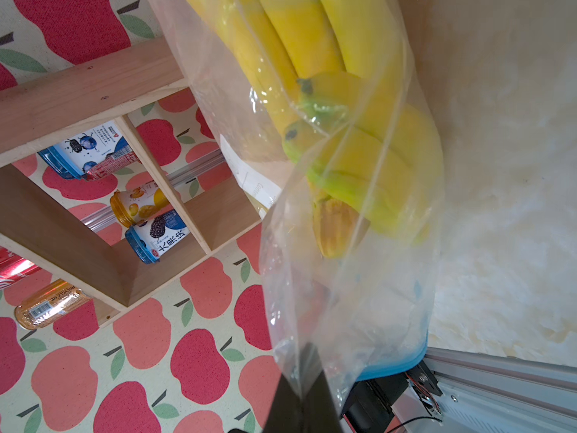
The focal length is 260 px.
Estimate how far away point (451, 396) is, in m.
0.393
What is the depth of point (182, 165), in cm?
89.9
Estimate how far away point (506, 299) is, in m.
0.225
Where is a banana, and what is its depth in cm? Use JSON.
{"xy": [298, 27], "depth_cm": 11.2}
